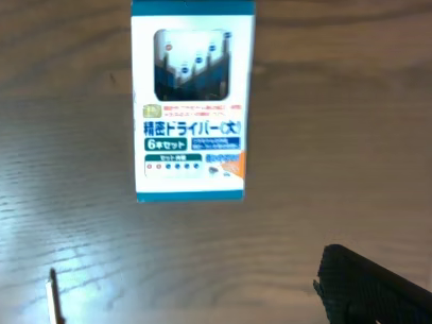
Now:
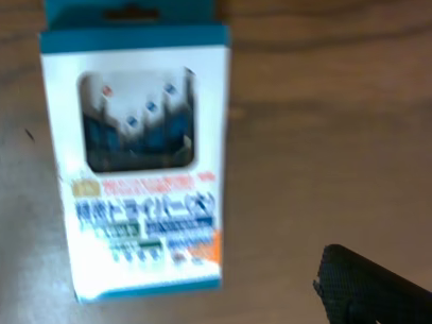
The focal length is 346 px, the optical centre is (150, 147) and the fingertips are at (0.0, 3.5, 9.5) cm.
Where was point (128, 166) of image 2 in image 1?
[181, 98]
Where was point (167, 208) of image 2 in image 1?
[207, 130]
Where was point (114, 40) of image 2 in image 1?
[177, 10]
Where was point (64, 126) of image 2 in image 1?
[140, 67]
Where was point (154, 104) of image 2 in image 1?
[200, 58]
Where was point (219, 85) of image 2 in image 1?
[246, 44]
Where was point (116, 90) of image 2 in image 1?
[175, 47]
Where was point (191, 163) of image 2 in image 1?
[225, 97]
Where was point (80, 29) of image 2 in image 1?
[156, 1]
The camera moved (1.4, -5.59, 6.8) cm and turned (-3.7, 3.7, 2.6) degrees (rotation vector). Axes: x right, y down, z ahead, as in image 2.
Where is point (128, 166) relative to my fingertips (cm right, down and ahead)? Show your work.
Match in image 1: (181, 98)
Lens distortion: small
With the camera's turn undone = (181, 98) rotated by (3.7, -3.7, -2.6) degrees = (156, 74)
Shift in y = 74 - 166 = -92 px
Pixels from centre = 74 - 147 = -73 px
Depth = (focal length × move down - pixels from centre × move ahead) / shift = (346 × (-5.59) - (-73) × 6.8) / (-92) = (-1934.14 - (-496.4)) / (-92) = -1437.74 / (-92) = 15.6 cm
Right of the camera = (x - centre x) × depth / focal length = (128 - 150) × 15.6 / 346 = -1.0 cm
Down from the camera = (y - centre y) × depth / focal length = (166 - 147) × 15.6 / 346 = 0.9 cm
From the fingertips = (right, down, depth) - fingertips = (-1.0, 0.9, 15.6) - (0.0, 3.5, 9.5) = (-1.0, -2.6, 6.1) cm
Between the fingers? no
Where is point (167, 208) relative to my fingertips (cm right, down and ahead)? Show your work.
Match in image 1: (207, 130)
Lens distortion: small
With the camera's turn undone = (207, 130) rotated by (3.7, -3.7, -2.6) degrees = (183, 106)
Shift in y = 106 - 208 = -102 px
Pixels from centre = 106 - 147 = -41 px
Depth = (focal length × move down - pixels from centre × move ahead) / shift = (346 × (-5.59) - (-41) × 6.8) / (-102) = (-1934.14 - (-278.8)) / (-102) = -1655.34 / (-102) = 16.2 cm
Right of the camera = (x - centre x) × depth / focal length = (167 - 150) × 16.2 / 346 = 0.8 cm
Down from the camera = (y - centre y) × depth / focal length = (208 - 147) × 16.2 / 346 = 2.9 cm
From the fingertips = (right, down, depth) - fingertips = (0.8, 2.9, 16.2) - (0.0, 3.5, 9.5) = (0.8, -0.6, 6.7) cm
Between the fingers? no
